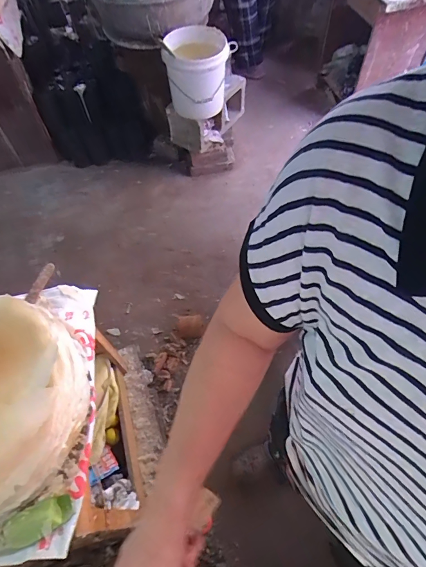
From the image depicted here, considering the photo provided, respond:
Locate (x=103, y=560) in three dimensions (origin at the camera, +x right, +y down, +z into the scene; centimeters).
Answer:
(-28.0, 71.0, 96.7)

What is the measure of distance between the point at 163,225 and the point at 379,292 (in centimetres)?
160.2

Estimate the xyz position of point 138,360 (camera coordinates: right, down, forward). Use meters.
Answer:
(-0.249, 0.255, 1.253)

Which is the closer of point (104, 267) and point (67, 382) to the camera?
point (67, 382)

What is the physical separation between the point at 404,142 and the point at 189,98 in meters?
1.484

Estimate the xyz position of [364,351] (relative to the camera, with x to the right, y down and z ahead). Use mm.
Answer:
(102, 46, 254)

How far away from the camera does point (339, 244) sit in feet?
0.802

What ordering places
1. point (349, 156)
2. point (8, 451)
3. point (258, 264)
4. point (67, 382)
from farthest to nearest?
point (67, 382)
point (8, 451)
point (258, 264)
point (349, 156)

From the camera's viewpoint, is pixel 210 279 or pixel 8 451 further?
pixel 210 279

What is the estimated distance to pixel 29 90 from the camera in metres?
1.684

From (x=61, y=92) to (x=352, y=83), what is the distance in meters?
1.373

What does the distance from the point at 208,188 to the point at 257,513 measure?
136.9 cm

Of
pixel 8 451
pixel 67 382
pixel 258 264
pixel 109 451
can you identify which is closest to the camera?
pixel 258 264

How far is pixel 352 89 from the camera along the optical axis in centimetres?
185.0

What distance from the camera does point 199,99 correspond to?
1.527 m

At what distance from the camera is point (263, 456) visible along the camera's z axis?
3.899 ft

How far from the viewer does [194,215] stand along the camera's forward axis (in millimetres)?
1783

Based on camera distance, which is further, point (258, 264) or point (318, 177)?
point (258, 264)

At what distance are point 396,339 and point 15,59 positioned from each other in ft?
6.105

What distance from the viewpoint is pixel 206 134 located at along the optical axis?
1717 mm

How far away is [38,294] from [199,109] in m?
1.102

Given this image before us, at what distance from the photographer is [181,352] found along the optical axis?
1.412 metres

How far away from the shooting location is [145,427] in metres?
1.135
